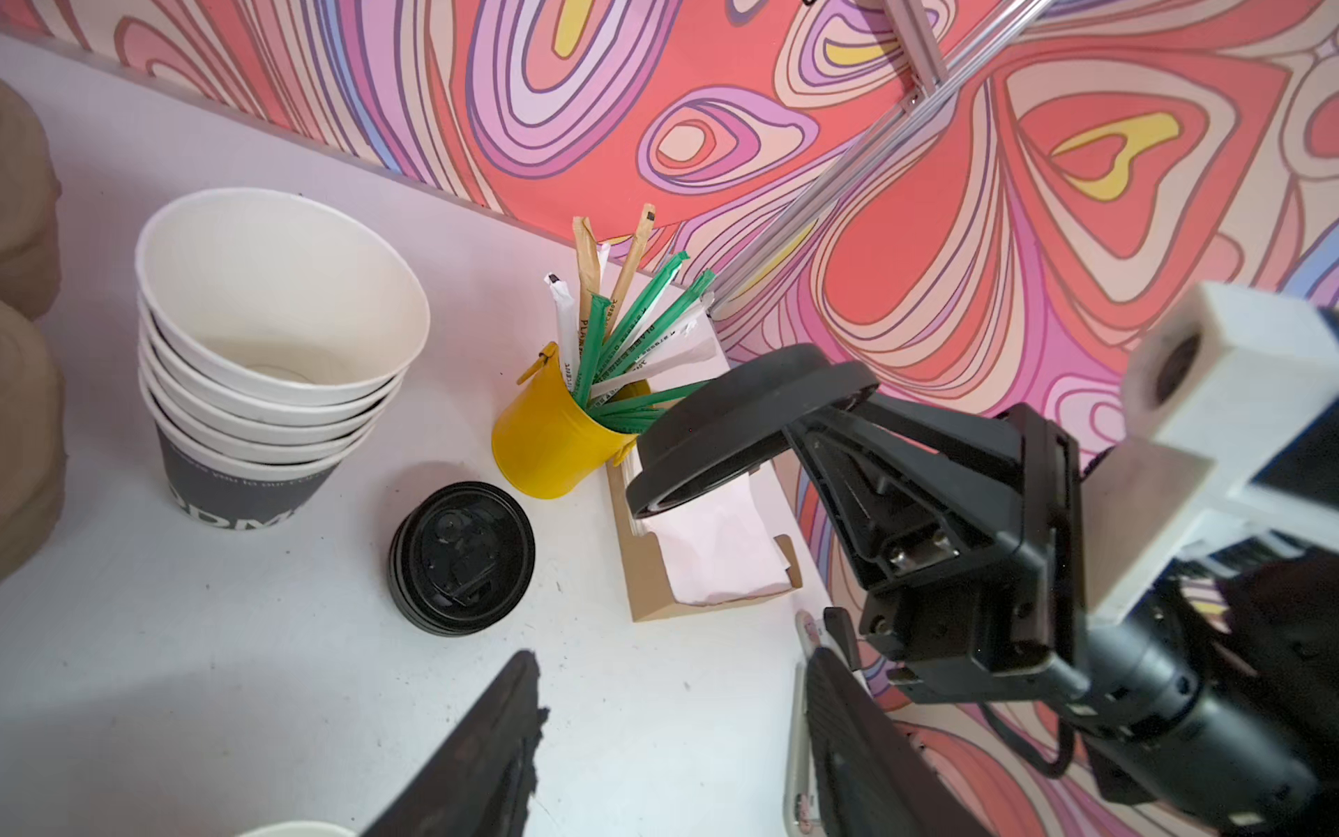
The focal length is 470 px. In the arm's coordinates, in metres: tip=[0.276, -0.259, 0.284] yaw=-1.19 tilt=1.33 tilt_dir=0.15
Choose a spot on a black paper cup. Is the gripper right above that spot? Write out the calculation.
Black paper cup: at (234, 495)
Where the gripper would land: (305, 810)
Offset right in the picture ≈ -0.095 m
Offset up in the picture ≈ 0.098 m
Picture right, in the arm's axes = (cos(yaw), sin(yaw)) = (cos(-1.19), sin(-1.19)) = (0.372, -0.928)
Picture up, in the arm's axes = (-sin(yaw), cos(yaw)) = (0.928, 0.372)
Move = offset right × picture right + offset up × picture up = -0.095 × (0.372, -0.928) + 0.098 × (0.928, 0.372) = (0.056, 0.125) m
Target = tip + move = (0.276, -0.259) + (0.056, 0.125) = (0.332, -0.134) m
Distance to move = √(0.056² + 0.125²) = 0.137 m
Lined up (within 0.02 m)? 0.137 ≥ 0.02, so no
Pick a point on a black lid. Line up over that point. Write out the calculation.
Black lid: at (462, 550)
Where the gripper would land: (305, 810)
Offset right in the picture ≈ 0.024 m
Offset up in the picture ≈ 0.130 m
Picture right, in the arm's axes = (cos(yaw), sin(yaw)) = (cos(-1.19), sin(-1.19)) = (0.372, -0.928)
Picture up, in the arm's axes = (-sin(yaw), cos(yaw)) = (0.928, 0.372)
Move = offset right × picture right + offset up × picture up = 0.024 × (0.372, -0.928) + 0.130 × (0.928, 0.372) = (0.130, 0.026) m
Target = tip + move = (0.276, -0.259) + (0.130, 0.026) = (0.406, -0.233) m
Distance to move = √(0.130² + 0.026²) = 0.133 m
Lined up already (within 0.02 m)? 0.133 ≥ 0.02, so no
